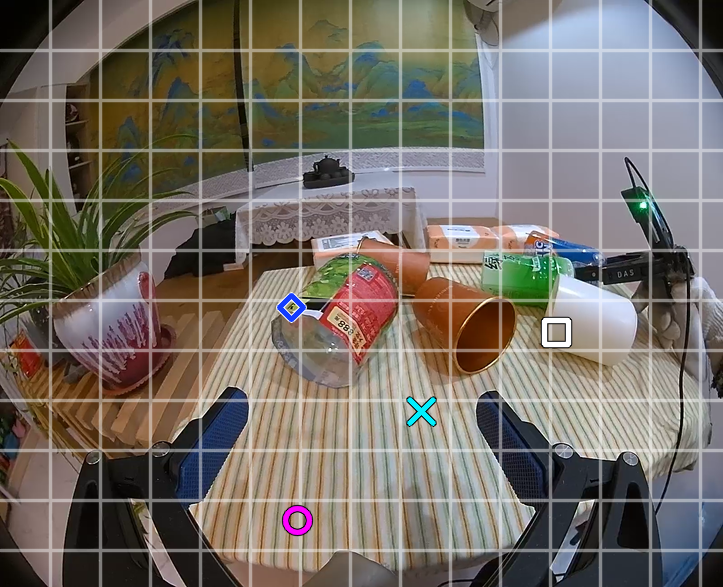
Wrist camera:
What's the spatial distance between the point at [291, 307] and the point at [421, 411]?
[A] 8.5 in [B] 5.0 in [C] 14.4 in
B
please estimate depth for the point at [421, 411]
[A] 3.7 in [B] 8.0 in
B
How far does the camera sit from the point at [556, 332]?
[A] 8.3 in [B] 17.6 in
A
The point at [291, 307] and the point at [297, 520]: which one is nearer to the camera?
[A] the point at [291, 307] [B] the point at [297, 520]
B
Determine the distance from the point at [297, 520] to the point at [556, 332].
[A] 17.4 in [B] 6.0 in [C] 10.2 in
C
